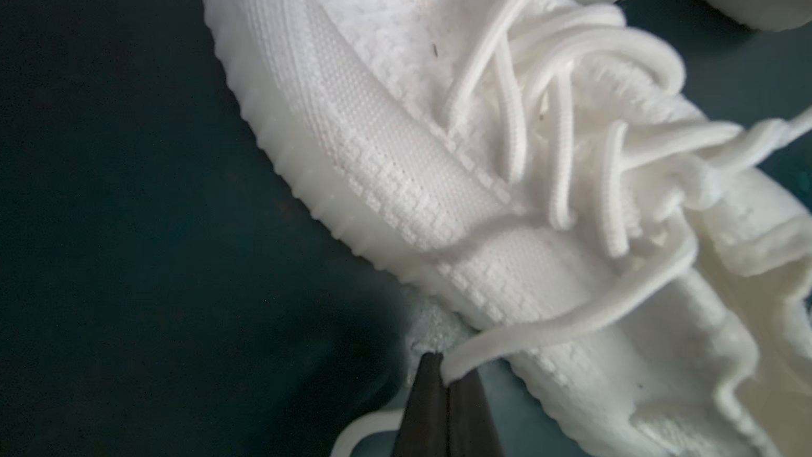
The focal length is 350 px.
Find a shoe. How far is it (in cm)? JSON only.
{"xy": [476, 125], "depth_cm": 8.5}
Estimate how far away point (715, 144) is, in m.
0.073
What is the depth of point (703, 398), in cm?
8.3
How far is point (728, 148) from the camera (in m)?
0.073
